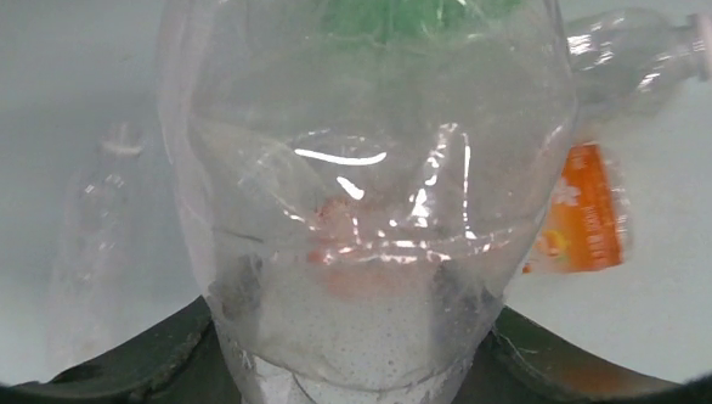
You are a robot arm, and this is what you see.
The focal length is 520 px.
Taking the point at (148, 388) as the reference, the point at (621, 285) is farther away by 23.5 centimetres.
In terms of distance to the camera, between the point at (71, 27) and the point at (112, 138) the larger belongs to the point at (71, 27).
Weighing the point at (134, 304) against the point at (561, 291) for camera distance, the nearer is the point at (561, 291).
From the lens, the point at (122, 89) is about 44.8 centimetres away.
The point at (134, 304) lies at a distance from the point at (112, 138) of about 15.2 centimetres.
